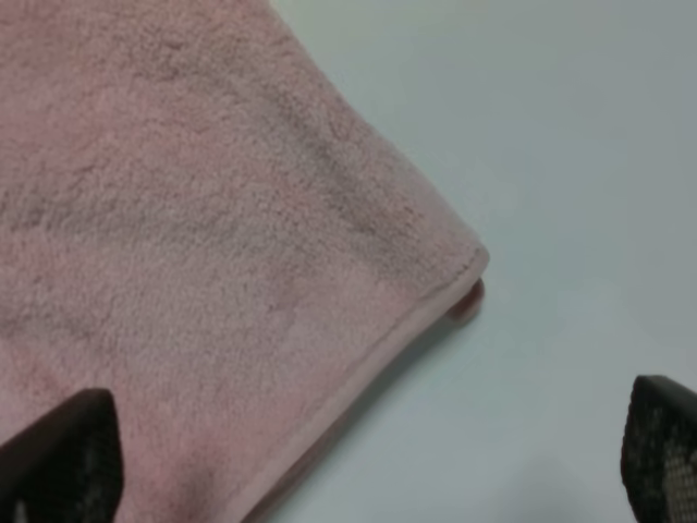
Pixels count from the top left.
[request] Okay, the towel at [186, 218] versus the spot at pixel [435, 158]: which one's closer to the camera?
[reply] towel at [186, 218]
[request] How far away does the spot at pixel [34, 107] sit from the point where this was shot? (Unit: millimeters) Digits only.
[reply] 180
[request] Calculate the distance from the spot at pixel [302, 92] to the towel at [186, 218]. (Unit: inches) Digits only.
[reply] 1.9
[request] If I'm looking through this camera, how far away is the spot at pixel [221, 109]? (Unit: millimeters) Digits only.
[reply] 189
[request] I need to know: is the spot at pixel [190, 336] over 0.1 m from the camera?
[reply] yes
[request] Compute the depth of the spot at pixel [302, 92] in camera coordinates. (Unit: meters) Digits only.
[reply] 0.182
